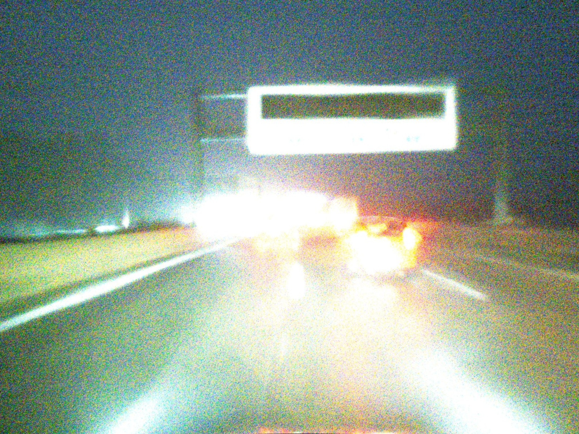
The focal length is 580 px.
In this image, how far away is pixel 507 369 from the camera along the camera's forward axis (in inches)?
234

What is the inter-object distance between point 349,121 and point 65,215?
24380 mm

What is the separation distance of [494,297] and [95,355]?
781 cm

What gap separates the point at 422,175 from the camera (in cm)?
3645

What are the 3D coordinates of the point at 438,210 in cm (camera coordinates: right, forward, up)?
(930, 3634, 38)

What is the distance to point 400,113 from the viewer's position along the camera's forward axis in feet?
119

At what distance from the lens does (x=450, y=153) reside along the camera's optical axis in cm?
3632

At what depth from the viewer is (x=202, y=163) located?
36.9 m

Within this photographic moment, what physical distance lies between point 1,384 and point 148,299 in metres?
5.43

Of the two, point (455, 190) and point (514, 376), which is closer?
point (514, 376)

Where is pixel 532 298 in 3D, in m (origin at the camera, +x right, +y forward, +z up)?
(4.63, 11.06, -1.48)

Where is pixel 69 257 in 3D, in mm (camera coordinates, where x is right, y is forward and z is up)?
(-4955, 13238, -870)

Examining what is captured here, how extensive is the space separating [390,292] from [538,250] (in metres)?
16.9

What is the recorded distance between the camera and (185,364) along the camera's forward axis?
20.0ft

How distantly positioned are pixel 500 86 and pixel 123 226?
87.1ft

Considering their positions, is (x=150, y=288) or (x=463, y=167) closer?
(x=150, y=288)

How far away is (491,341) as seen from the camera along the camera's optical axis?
720 cm

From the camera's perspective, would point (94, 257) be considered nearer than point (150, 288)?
No

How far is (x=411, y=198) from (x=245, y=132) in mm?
11078

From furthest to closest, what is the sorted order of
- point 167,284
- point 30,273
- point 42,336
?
1. point 167,284
2. point 30,273
3. point 42,336

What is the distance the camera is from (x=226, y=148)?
36398 millimetres

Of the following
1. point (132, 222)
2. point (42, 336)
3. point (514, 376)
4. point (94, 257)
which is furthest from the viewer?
point (132, 222)

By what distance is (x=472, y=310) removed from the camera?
9692 millimetres
